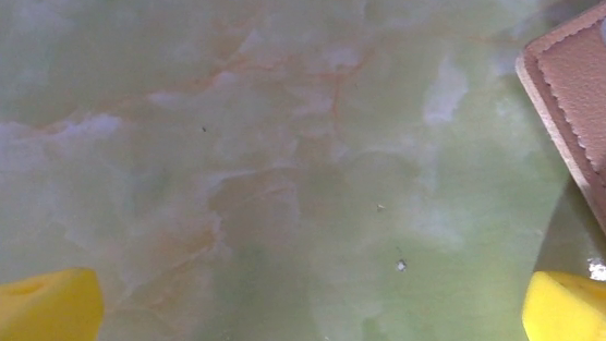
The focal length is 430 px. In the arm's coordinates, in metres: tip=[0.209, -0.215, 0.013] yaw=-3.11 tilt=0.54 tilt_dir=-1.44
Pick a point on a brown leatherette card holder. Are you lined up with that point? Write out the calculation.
Brown leatherette card holder: at (570, 74)
Spot straight below the gripper: (312, 262)
Error right in the image ≈ 0.053 m
Error up in the image ≈ 0.042 m
Image right, in the arm's axes = (cos(yaw), sin(yaw)) = (cos(-3.11), sin(-3.11)) = (-1.000, -0.032)
Image up, in the arm's axes = (-sin(yaw), cos(yaw)) = (0.032, -1.000)
Move = error right * image right + error up * image up = 0.053 * (-1.000, -0.032) + 0.042 * (0.032, -1.000) = (-0.052, -0.044) m
Target = tip + move = (0.209, -0.215) + (-0.052, -0.044) = (0.157, -0.259) m
Length of the move = sqrt((-0.052)^2 + (-0.044)^2) = 0.068 m
Lined up (within 0.02 m)? 0.068 >= 0.02, so no
